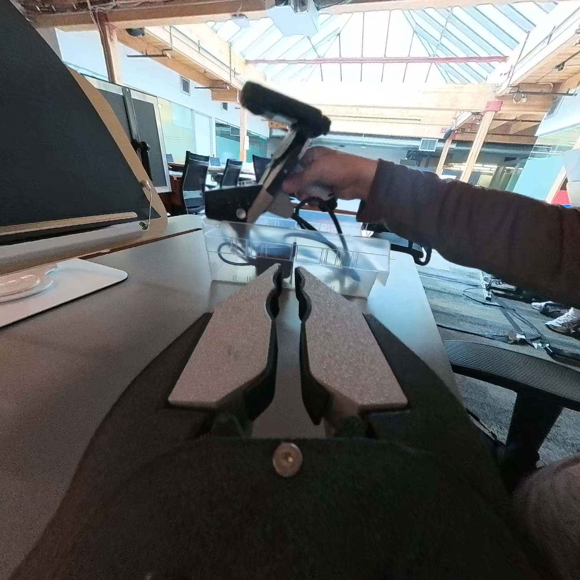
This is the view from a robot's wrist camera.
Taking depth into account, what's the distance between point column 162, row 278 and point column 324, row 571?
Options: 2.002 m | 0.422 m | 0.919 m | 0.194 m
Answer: 0.422 m
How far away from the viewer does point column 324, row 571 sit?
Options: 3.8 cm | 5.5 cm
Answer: 3.8 cm
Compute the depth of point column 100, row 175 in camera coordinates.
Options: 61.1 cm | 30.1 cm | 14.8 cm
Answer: 30.1 cm
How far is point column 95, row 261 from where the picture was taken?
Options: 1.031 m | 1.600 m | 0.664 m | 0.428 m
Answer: 0.428 m
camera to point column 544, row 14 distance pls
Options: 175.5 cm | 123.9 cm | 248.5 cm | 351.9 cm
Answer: 351.9 cm
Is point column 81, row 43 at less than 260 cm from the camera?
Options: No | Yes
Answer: No
